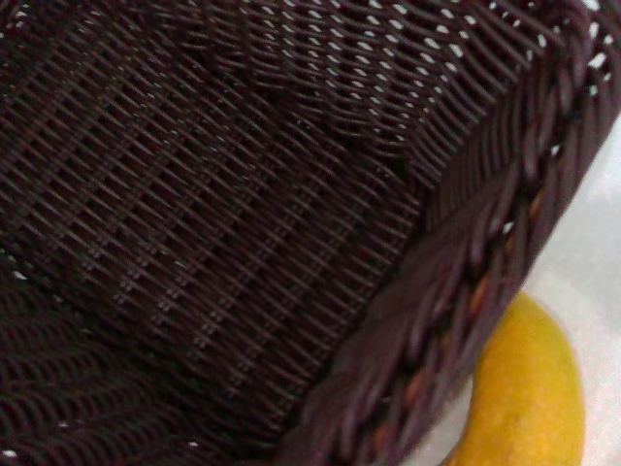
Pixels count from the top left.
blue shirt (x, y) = No blue shirt in view
